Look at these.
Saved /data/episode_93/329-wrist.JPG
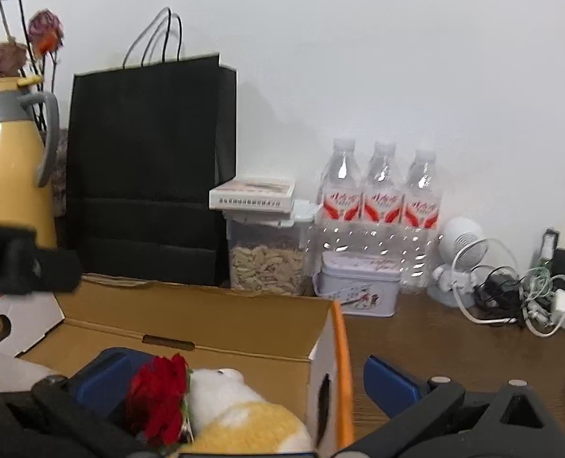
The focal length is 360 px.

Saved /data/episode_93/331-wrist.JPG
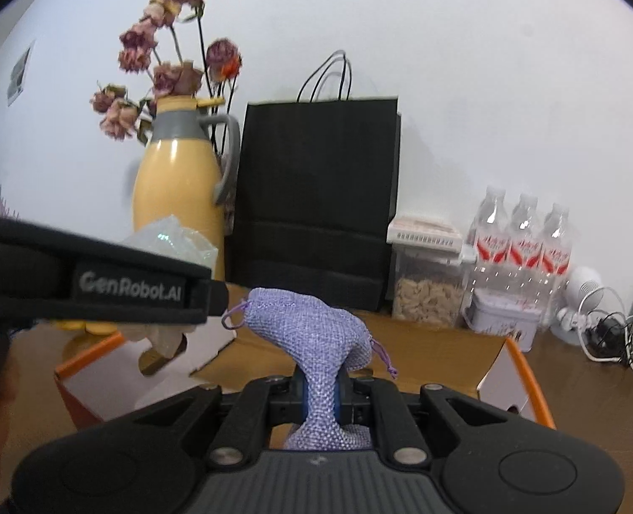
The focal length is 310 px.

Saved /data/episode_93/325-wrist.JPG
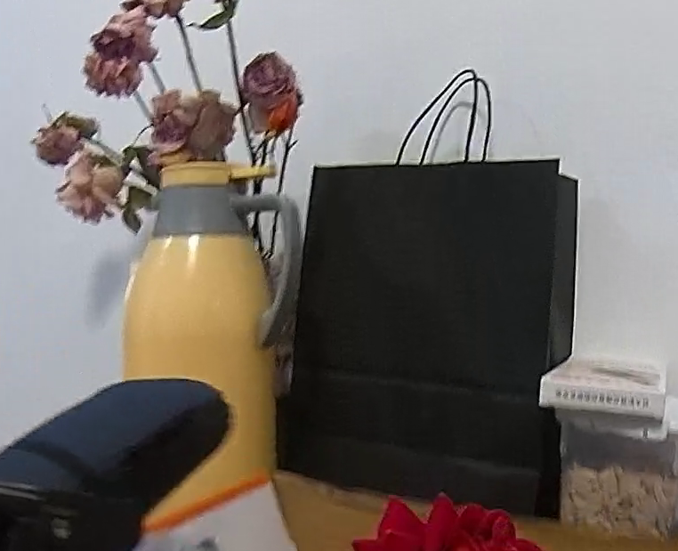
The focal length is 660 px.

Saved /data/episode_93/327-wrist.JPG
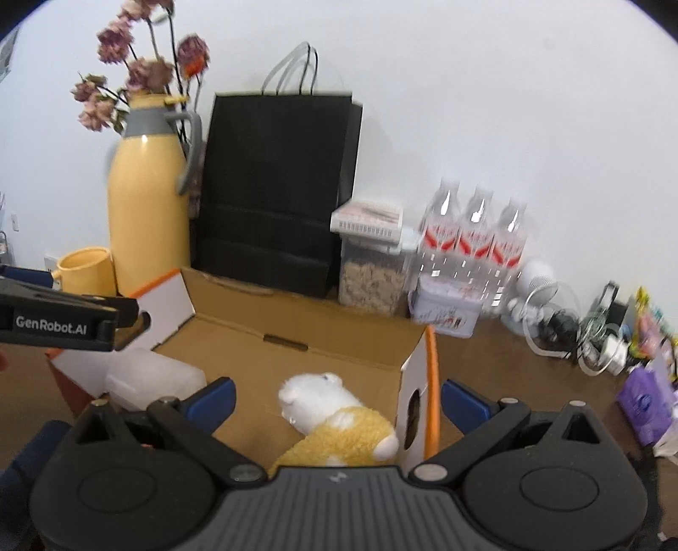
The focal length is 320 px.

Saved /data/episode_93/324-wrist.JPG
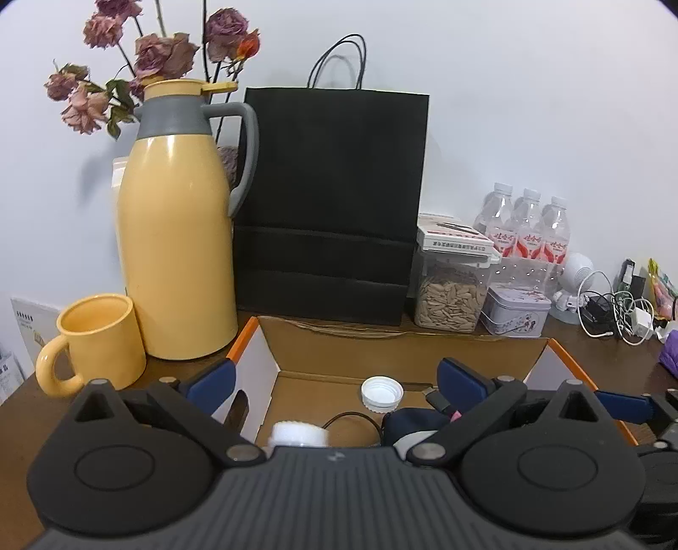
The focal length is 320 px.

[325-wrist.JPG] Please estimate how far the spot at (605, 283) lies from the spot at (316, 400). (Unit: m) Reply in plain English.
My estimate is 0.305 meters.
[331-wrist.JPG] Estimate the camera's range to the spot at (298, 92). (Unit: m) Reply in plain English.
Roughly 0.541 meters from the viewpoint.
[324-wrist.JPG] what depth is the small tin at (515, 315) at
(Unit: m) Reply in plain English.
It's roughly 0.427 meters from the lens.
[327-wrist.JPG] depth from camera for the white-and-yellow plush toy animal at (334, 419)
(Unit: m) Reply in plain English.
0.224 meters or so.
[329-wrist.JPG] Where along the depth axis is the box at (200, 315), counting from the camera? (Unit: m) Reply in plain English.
That's 0.333 meters.
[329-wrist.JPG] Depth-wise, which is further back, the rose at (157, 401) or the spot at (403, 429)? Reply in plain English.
The rose at (157, 401) is deeper.
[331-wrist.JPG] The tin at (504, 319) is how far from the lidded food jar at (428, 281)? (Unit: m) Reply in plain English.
My estimate is 0.125 meters.
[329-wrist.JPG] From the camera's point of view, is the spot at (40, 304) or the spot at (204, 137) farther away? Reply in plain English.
The spot at (204, 137) sits farther back.
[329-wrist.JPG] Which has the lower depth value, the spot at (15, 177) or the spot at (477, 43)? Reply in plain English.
Going with the spot at (15, 177).
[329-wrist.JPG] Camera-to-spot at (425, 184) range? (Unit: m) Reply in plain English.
0.514 meters.
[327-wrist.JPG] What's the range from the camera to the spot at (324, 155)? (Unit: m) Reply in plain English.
Depth: 0.422 meters.
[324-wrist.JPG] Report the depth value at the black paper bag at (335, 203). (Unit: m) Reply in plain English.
I'd say 0.413 meters.
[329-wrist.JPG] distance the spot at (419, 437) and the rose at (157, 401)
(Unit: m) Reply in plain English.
0.152 meters
